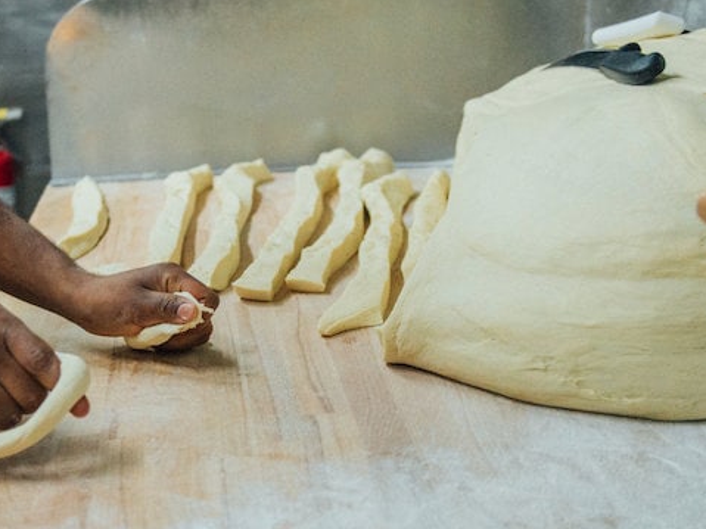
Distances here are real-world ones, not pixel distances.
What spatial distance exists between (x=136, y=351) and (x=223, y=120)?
118 centimetres

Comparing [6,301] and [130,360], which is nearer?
[130,360]

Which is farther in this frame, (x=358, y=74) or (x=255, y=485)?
(x=358, y=74)

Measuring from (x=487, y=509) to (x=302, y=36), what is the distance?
1.67 metres

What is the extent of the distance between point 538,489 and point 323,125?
160 cm

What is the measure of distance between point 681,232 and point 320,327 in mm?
467

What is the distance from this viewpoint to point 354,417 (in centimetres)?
117

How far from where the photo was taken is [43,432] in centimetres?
102

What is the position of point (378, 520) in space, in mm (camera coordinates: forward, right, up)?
(948, 21, -215)

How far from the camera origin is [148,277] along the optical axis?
1.37m

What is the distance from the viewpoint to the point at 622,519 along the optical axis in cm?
97

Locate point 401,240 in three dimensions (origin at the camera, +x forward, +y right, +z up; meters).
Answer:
(1.80, 0.08, 0.04)

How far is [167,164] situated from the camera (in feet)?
8.11

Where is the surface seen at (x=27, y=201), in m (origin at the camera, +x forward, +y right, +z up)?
(3.46, -1.01, 0.20)

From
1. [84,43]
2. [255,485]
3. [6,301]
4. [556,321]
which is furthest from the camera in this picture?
[84,43]

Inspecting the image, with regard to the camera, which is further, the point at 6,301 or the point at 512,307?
the point at 6,301

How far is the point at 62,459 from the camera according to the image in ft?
3.48

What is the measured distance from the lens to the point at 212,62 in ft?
8.02

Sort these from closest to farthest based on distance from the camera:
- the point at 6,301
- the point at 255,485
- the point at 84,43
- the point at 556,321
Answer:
the point at 255,485
the point at 556,321
the point at 6,301
the point at 84,43

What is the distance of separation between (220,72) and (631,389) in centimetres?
150

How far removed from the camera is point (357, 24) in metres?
2.49

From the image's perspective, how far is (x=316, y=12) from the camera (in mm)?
2470

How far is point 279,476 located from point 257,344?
0.41m
